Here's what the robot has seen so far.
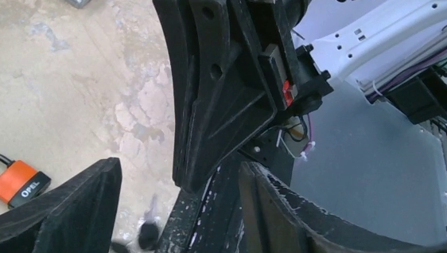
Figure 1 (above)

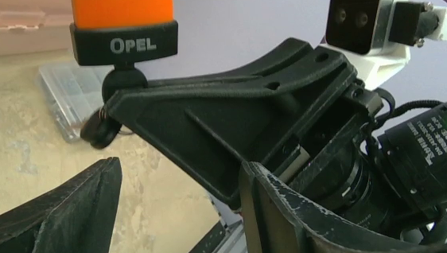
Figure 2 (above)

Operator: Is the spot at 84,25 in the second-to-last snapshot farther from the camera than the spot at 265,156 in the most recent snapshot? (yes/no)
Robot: yes
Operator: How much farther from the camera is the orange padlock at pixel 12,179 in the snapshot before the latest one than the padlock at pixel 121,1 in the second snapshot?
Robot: 20.3 centimeters
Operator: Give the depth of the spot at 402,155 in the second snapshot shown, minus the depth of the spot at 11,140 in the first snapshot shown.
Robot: -15.2 centimeters
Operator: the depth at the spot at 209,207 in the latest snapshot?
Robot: 75.2 centimeters
